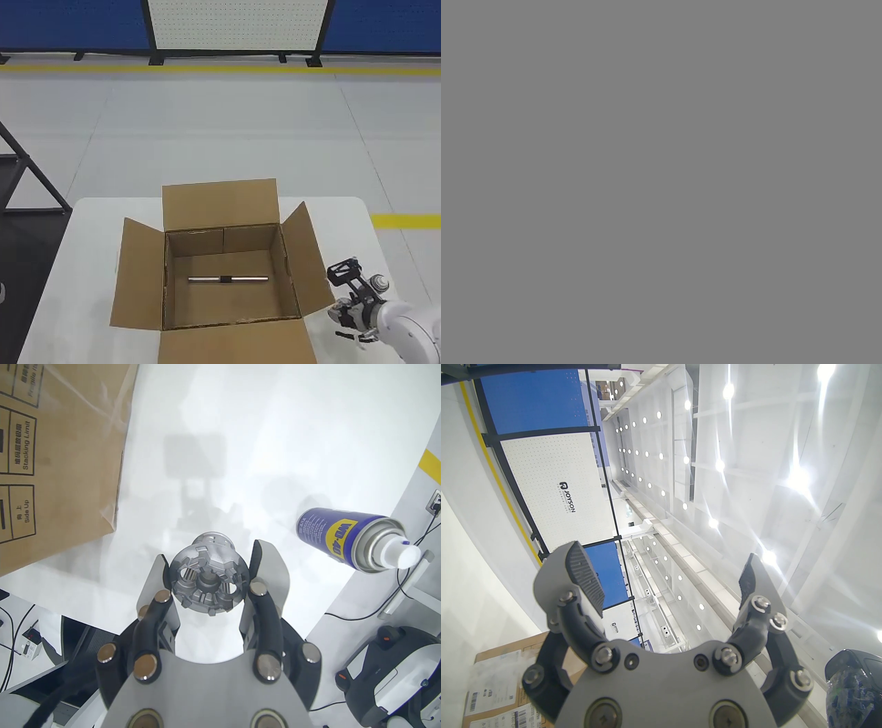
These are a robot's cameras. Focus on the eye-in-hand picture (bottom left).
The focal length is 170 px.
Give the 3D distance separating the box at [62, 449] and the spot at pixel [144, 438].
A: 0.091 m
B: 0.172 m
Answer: A
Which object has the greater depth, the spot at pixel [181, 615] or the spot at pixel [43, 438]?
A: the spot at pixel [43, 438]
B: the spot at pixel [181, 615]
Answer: B
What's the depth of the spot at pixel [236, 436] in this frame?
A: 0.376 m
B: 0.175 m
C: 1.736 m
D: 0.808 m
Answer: B
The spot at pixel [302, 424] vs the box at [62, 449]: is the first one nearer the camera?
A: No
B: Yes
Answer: A
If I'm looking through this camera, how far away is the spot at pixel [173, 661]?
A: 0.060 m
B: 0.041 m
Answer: A
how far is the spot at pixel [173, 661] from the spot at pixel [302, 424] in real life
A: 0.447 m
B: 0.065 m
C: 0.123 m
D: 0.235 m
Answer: D
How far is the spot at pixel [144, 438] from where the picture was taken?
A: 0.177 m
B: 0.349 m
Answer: A
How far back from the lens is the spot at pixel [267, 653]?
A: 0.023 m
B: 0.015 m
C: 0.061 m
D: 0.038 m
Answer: C
